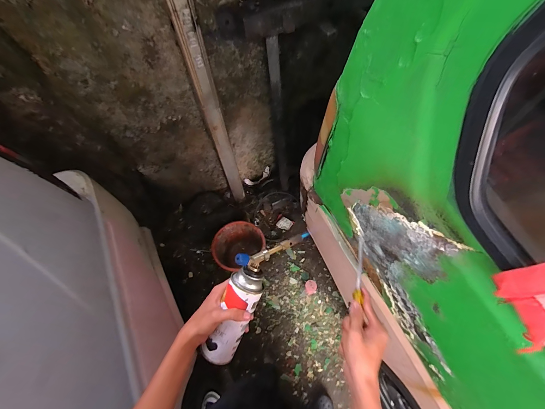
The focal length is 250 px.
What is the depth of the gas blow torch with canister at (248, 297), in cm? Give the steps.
Opposite edges: (297, 235), (216, 365)
True span ≈ 28.1 cm
Span in pixels = √((297 − 216)² + (365 − 235)²) = 153 px
Distance = focal length × true span ÷ span in pixels = 250 × 28.1 ÷ 153 = 45.9 cm
